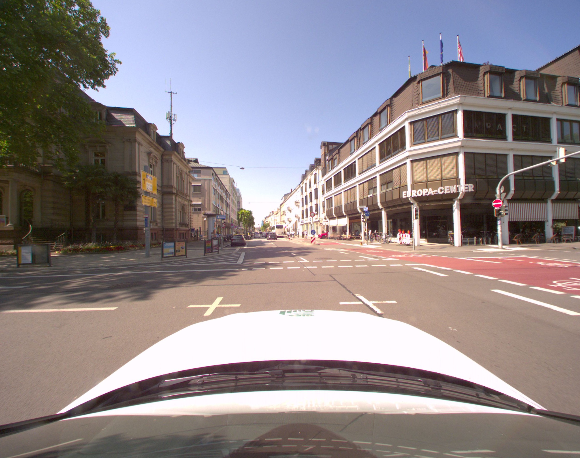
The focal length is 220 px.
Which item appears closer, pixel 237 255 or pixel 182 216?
pixel 237 255

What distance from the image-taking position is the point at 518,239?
21529 mm

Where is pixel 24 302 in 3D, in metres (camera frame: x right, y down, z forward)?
(-6.06, 1.66, 4.87)

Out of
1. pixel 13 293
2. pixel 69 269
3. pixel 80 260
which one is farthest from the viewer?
pixel 80 260

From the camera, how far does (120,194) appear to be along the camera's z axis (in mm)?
20444

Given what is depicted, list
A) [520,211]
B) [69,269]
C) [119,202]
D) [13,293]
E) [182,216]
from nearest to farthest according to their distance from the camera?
[13,293] < [69,269] < [520,211] < [119,202] < [182,216]

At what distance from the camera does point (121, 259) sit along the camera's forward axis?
43.0ft

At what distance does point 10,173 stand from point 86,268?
1456 centimetres

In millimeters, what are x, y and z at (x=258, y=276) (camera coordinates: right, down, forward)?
(-1164, 1584, 7066)

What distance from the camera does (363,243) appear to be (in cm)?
2471

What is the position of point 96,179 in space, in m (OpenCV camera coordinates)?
(-16.45, -3.92, 18.03)

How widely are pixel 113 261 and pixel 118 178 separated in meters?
11.2

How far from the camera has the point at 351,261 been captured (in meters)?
10.2

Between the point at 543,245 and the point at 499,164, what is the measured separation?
6907mm

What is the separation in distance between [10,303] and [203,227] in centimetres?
4886

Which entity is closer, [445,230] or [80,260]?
[80,260]

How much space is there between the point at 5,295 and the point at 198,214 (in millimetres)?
48583

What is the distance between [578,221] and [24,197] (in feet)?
177

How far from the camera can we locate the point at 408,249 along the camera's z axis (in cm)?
1656

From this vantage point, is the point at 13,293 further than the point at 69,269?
No

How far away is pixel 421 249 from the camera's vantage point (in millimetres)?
16076

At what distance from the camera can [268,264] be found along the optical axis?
9805mm

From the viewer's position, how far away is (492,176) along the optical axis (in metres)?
17.2
